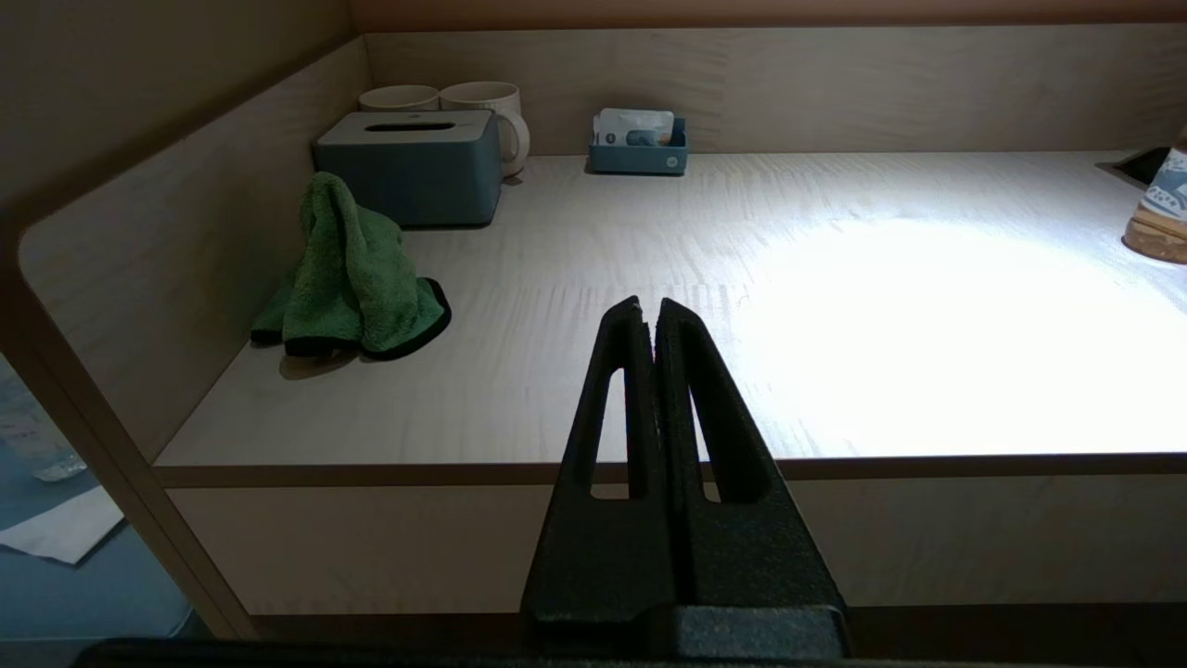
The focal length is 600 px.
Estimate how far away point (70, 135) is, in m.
0.322
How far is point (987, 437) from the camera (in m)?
0.370
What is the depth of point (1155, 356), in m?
0.436
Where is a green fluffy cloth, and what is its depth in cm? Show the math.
Position in the image: (352, 302)
Endpoints: (300, 260), (449, 320)
Apparent size = √((449 - 300)² + (320 - 260)²) = 161 px
True size ≈ 11.4 cm
Distance = focal length · true size / apparent size = 600 · 11.4 / 161 = 42.5 cm
